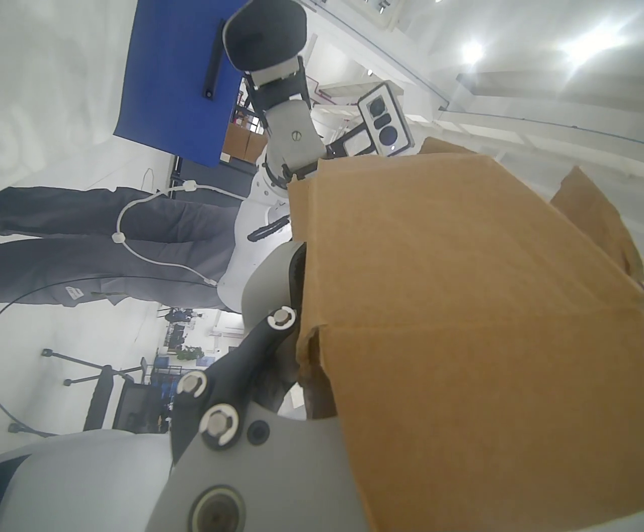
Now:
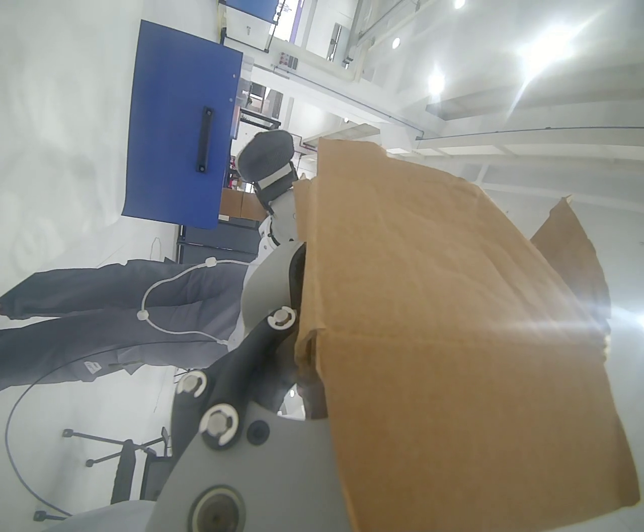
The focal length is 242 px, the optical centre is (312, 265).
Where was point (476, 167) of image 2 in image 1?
[493, 151]
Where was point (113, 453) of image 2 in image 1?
[92, 376]
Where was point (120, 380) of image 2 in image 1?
[102, 308]
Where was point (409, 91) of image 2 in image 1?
[443, 55]
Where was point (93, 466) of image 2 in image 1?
[70, 386]
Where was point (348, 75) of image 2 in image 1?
[382, 22]
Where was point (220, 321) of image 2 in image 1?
[211, 265]
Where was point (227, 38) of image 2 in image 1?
out of view
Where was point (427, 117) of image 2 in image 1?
[456, 87]
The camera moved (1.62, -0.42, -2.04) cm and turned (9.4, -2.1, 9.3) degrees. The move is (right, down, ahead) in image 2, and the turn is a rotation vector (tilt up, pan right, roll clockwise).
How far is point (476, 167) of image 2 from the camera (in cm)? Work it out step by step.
Match in image 1: (493, 151)
Lens distortion: too large to triangulate
Depth by eye ≈ 500.7 cm
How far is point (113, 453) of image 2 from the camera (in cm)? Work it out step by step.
Match in image 1: (92, 376)
Lens distortion: too large to triangulate
Depth by eye ≈ 190.4 cm
